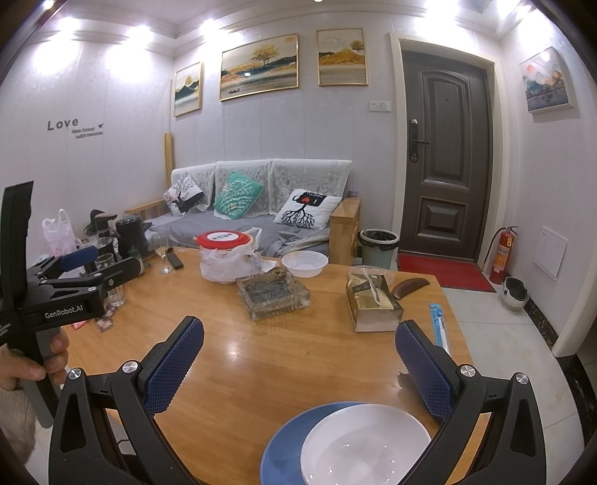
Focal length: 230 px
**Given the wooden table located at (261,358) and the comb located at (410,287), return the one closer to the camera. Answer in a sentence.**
The wooden table is closer to the camera.

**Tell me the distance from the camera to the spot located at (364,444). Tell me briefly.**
0.17 m, roughly.

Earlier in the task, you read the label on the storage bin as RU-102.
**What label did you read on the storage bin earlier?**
RU-102

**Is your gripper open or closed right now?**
Your gripper is open, with its two jaws spread apart.

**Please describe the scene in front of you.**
You are above a wooden table in a living room, with bowls, a plastic bag, a glass ashtray and other small items on it. Behind the table is a sofa with cushions, and framed pictures hang on the wall above. Another handheld gripper device is visible on the left, held by a person.

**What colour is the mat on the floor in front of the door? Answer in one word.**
Red

